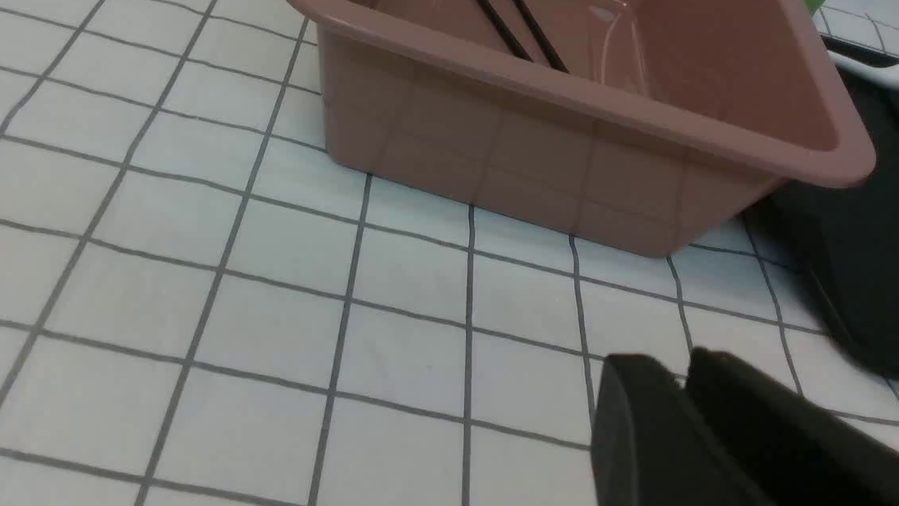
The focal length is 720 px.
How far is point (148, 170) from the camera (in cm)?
28.7
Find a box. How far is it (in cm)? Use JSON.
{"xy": [517, 147], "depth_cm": 27.8}
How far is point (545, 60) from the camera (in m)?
0.421
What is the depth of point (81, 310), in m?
0.237
